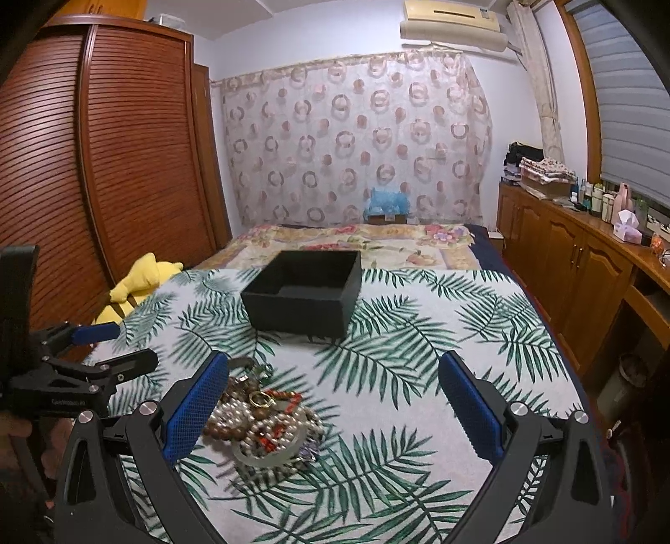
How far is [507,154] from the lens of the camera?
62.34 inches

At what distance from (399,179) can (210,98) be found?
1.950 metres

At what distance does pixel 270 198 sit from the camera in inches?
88.01

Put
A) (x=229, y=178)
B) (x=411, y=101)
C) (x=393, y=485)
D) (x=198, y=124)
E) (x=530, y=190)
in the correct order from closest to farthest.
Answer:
(x=393, y=485), (x=198, y=124), (x=530, y=190), (x=411, y=101), (x=229, y=178)

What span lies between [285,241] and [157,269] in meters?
0.837

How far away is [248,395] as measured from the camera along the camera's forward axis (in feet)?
0.721

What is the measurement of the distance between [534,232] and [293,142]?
1978 mm

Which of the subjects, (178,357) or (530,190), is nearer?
(178,357)

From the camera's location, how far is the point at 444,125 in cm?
163.6

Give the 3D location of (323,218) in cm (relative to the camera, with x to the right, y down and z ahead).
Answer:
(-9.2, -57.0, 224.4)

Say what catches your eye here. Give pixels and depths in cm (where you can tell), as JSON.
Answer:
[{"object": "slatted wardrobe", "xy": [104, 167]}, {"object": "floral bedspread", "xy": [356, 240], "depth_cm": 136.1}]

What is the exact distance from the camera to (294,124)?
6.111ft

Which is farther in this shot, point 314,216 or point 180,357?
point 314,216

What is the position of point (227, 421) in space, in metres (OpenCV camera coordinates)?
(-0.095, 0.124, 0.193)

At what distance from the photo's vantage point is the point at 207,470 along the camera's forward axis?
159 millimetres

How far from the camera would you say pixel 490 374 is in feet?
0.715

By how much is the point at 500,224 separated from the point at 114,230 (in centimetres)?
258.5

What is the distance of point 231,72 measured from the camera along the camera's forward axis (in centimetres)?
166.1
